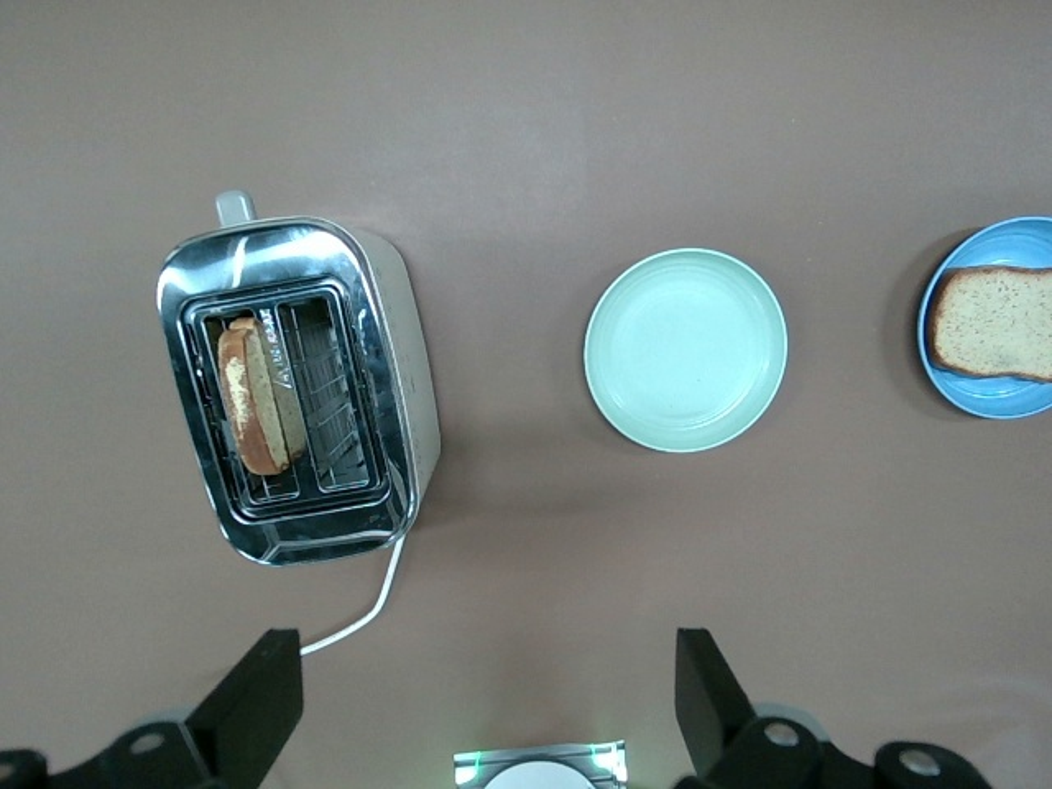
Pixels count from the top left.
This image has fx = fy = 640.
**Question:** From the bread slice at x=992, y=311, how far is the toaster at x=326, y=291? Use inches.
**Answer:** Best guess: 24 inches.

**Question:** hey which is further back, the toaster or the blue plate at x=1013, y=242
**Answer:** The blue plate, I'd say.

**Question:** Tell me if the pale green plate at x=684, y=341 is wider than 4 inches. Answer yes or no.
**Answer:** Yes

